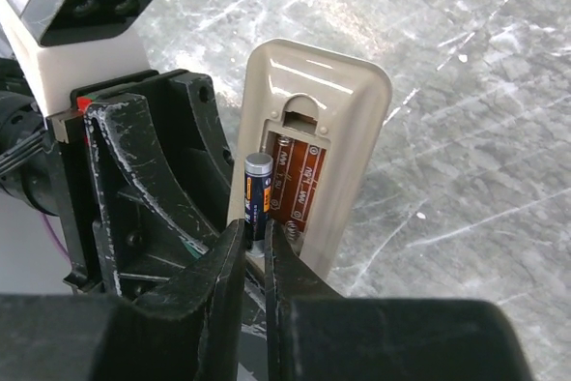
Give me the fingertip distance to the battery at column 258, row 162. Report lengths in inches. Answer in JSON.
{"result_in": 1.3}
